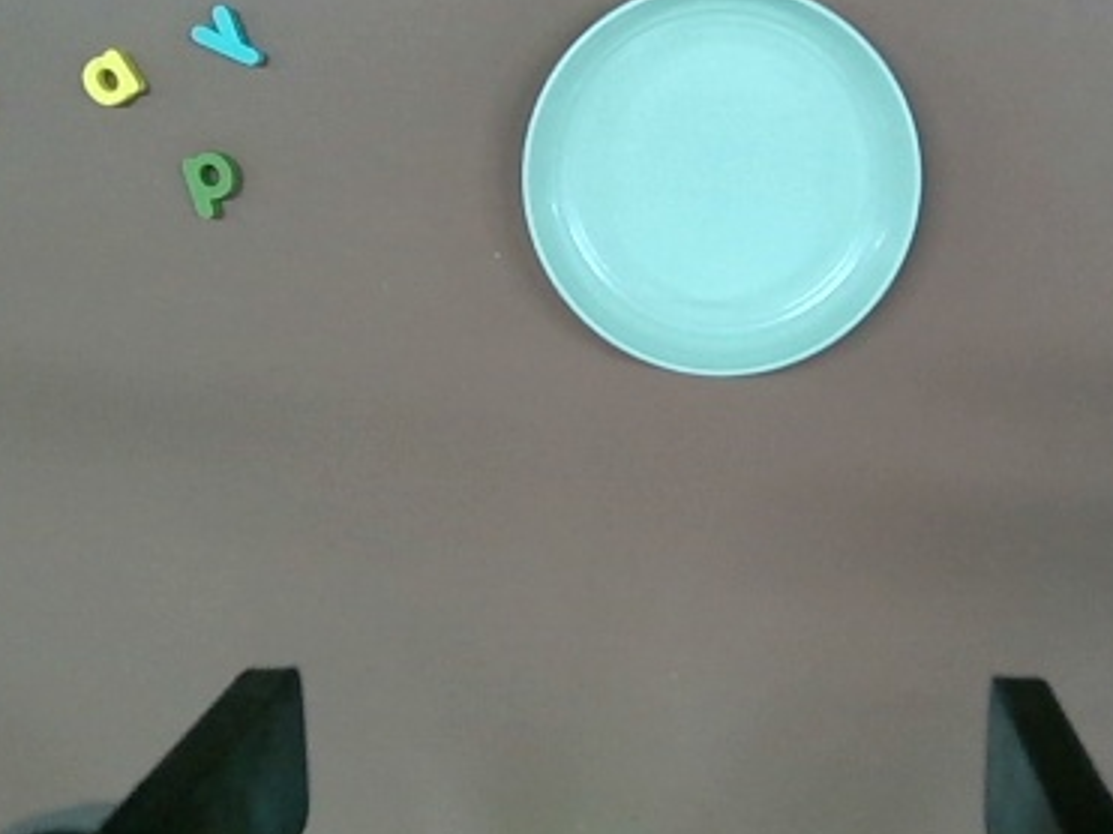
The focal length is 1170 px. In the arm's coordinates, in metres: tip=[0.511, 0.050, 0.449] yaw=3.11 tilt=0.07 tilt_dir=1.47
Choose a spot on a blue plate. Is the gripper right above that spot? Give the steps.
Blue plate: at (721, 142)
Going straight down, the gripper lands at: (708, 233)
Offset right in the picture ≈ 0.008 m
Offset up in the picture ≈ 0.046 m
Picture right, in the arm's axes = (cos(yaw), sin(yaw)) = (cos(3.11), sin(3.11)) = (-1.000, 0.032)
Picture up, in the arm's axes = (-sin(yaw), cos(yaw)) = (-0.032, -1.000)
Move = offset right × picture right + offset up × picture up = 0.008 × (-1.000, 0.032) + 0.046 × (-0.032, -1.000) = (-0.009, -0.046) m
Target = tip + move = (0.511, 0.050) + (-0.009, -0.046) = (0.502, 0.004) m
Distance to move = √((-0.009)² + (-0.046)²) = 0.047 m
Lined up (within 0.02 m)? 0.047 ≥ 0.02, so no
